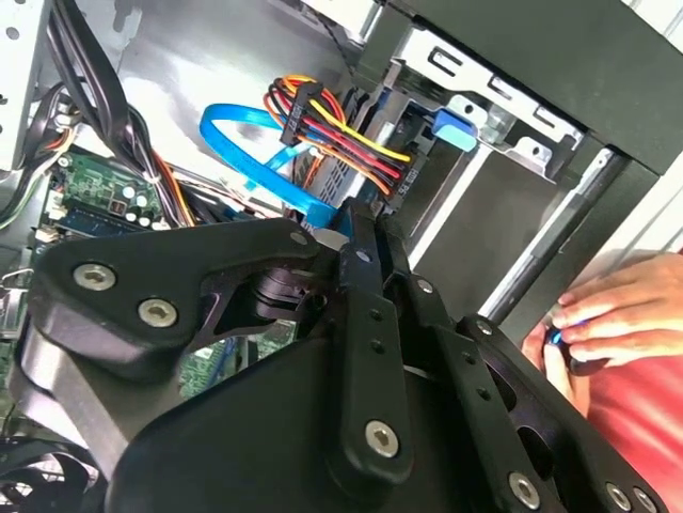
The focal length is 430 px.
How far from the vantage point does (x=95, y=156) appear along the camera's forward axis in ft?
0.942

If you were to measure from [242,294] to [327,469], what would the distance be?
0.055 meters

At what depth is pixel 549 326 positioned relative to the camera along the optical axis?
429 millimetres

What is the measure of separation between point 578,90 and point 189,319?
0.494 feet

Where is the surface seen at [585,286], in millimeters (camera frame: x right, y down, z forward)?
(246, 32, 421)

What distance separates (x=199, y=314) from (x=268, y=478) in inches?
1.17

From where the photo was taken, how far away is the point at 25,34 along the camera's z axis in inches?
4.87

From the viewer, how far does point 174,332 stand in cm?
6.7

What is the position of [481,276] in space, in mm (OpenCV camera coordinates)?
(72, 11, 215)

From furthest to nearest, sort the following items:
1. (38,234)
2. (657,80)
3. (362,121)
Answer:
(38,234)
(362,121)
(657,80)

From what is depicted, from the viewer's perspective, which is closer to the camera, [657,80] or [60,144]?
[657,80]

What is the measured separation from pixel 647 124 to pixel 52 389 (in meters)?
0.198

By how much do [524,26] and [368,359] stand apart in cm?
12.3

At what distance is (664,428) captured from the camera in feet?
1.740

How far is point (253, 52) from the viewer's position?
282 millimetres

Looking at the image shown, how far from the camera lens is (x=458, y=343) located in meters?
0.096

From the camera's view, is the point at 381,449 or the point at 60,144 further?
the point at 60,144

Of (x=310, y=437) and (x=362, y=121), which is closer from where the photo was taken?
(x=310, y=437)

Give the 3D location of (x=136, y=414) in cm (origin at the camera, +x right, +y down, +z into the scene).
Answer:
(-3.0, 2.4, 6.3)

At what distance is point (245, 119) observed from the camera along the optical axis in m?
0.179

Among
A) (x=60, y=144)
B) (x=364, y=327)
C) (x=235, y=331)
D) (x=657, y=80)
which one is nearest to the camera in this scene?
(x=364, y=327)

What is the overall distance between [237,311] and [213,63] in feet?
0.763

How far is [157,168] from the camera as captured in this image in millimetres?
236
